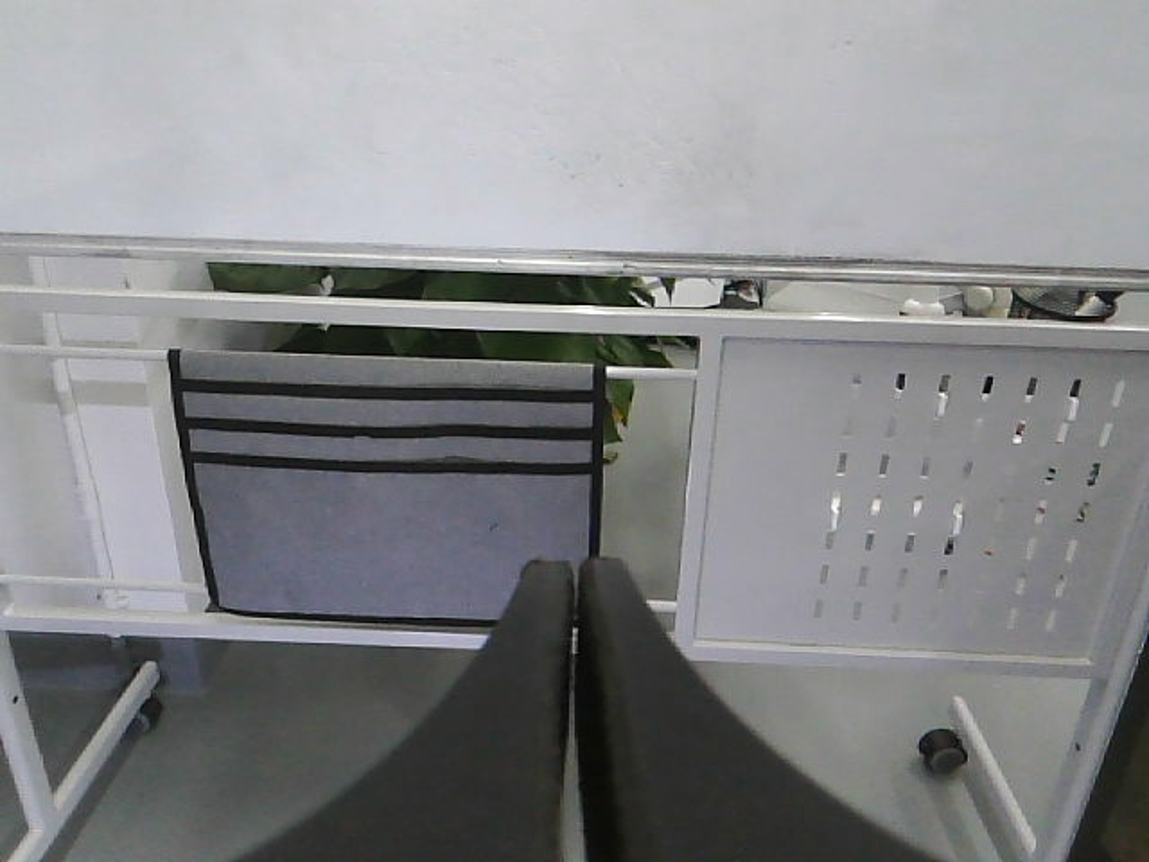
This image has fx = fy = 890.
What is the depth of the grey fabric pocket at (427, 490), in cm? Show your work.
True span: about 41.1 cm
Edges: (186, 482), (601, 496)
Span in the image = sqrt((601 - 186)^2 + (496 - 482)^2) = 415 px
Depth = focal length * true span / span in the image = 890 * 41.1 / 415 = 88.1 cm
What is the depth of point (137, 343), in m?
1.201
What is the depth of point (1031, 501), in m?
0.863
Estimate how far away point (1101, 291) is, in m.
0.781
